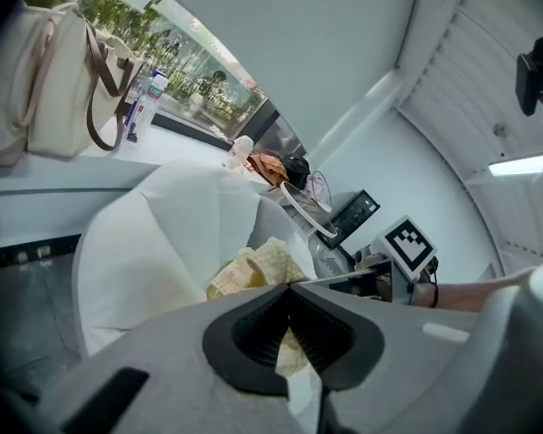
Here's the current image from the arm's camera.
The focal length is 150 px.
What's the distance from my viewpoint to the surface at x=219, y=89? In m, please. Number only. 0.77
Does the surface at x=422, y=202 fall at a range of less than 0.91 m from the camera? No.
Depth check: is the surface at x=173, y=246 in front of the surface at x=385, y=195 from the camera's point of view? Yes.
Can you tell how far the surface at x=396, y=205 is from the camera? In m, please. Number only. 2.15
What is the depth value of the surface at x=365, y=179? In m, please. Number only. 2.33
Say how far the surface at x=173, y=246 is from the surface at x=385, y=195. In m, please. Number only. 2.99
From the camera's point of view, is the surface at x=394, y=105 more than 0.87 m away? Yes.
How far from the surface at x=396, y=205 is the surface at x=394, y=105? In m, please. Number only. 1.90
